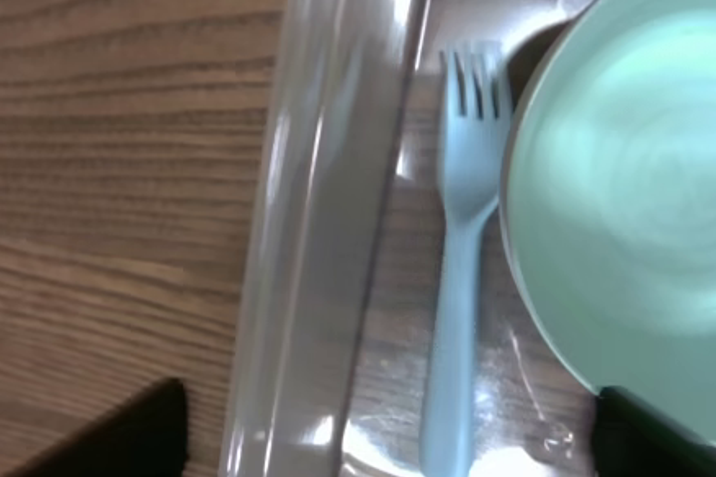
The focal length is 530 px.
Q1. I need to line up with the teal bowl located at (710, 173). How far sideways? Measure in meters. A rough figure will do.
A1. 0.10 meters right

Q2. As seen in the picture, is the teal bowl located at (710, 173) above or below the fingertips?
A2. above

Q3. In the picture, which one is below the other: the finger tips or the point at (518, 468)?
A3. the point at (518, 468)

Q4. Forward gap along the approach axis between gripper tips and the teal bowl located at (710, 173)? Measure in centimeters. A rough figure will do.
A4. approx. 8 centimeters

